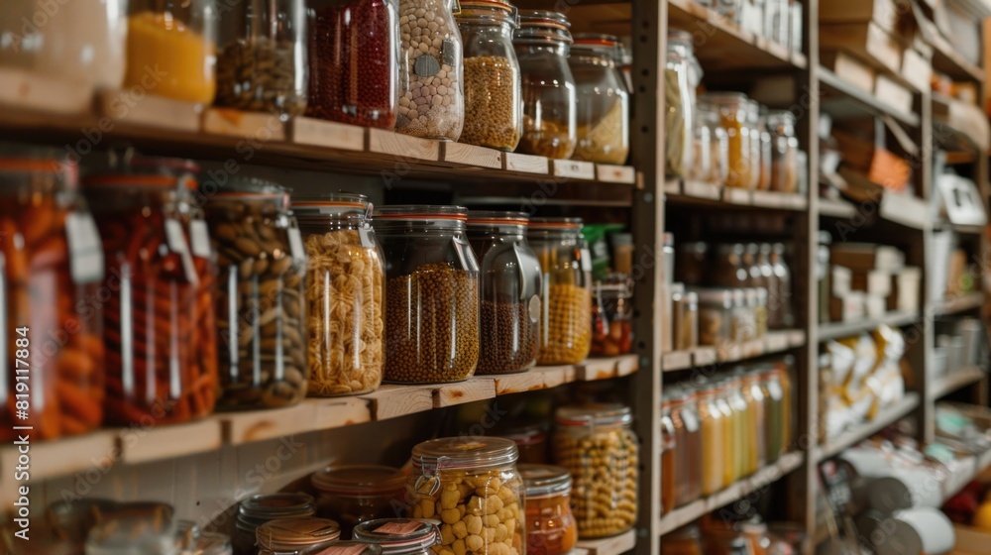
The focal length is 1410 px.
Input: Depth order question: does the jar of chickpeas at pixel column 599, row 466 come after the jar of nuts at pixel column 259, row 293 going away from the camera?
Output: Yes
Input: is the point at column 646, row 305 more distant from the lens than the jar of brown grains at pixel column 430, row 293
Output: Yes
Input: Measure the straight-line distance from the point at column 646, row 305 to the jar of brown grains at pixel column 430, row 293. Give it in meters.
Output: 0.5 m
Input: Depth to the clear plastic container at pixel column 343, row 295, please. Give it in meters.
Output: 1.4 m
Input: Let me know the depth of the point at column 67, row 305. Give it in meters.
Output: 1.1 m
Input: What is the true 3D distance from the jar of chickpeas at pixel column 599, row 466 to the clear plastic container at pixel column 343, row 295 in meters?
Output: 0.6 m
Input: Give the depth of the point at column 225, row 27 relative to the camera. Give it in meters.
Output: 1.3 m
Input: Compute the depth of the point at column 105, row 22 in camera coordinates. Give it in meters.
Output: 1.2 m
